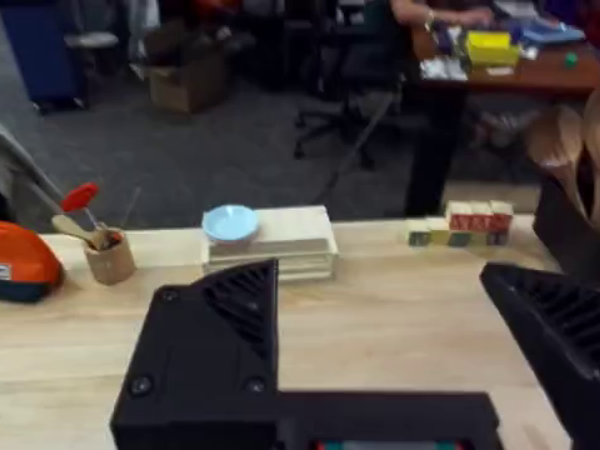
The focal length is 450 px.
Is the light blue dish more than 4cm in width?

yes

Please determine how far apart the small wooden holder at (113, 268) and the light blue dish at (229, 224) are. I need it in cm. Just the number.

17.1

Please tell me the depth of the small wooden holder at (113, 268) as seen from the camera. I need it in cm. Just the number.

63.0

